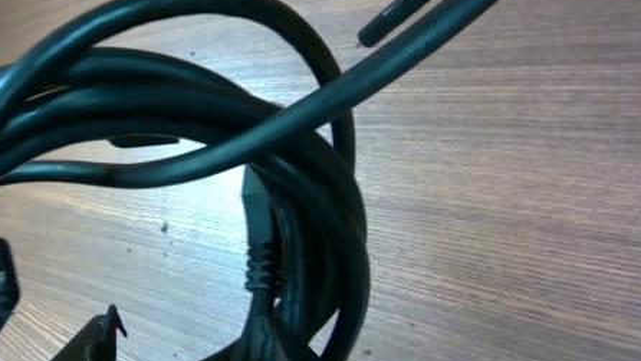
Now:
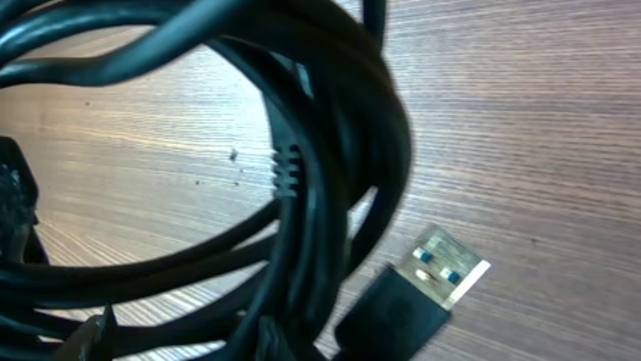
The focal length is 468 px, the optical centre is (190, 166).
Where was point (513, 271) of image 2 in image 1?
[396, 352]
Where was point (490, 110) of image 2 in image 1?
[382, 208]
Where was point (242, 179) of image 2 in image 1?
[171, 250]
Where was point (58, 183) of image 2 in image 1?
out of view
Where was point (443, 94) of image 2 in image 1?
hidden
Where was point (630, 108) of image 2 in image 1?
[482, 218]
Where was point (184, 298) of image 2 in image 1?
out of view
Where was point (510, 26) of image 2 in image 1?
[399, 141]
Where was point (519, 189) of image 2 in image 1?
[402, 278]
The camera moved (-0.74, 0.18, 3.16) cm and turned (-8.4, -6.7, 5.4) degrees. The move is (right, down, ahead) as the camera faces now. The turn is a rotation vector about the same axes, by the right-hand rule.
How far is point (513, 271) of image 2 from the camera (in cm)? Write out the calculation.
Match in image 1: (396, 352)
Lens distortion: small
Without the rotation = (396, 352) rotated by (8.4, 6.7, -5.4) degrees = (468, 263)
Shift in x = 468 - 513 = -45 px
Pixels from centre = 468 - 190 = 278 px
Depth = (focal length * move right - pixels from centre * move ahead) / shift = (468 * (-0.74) - 278 * 3.16) / (-45) = (-346.32 - 878.48) / (-45) = -1224.8 / (-45) = 27.2 cm
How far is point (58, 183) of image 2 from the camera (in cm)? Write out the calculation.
Match in image 1: out of view, so can't triangulate
Depth ≈ 64.0 cm
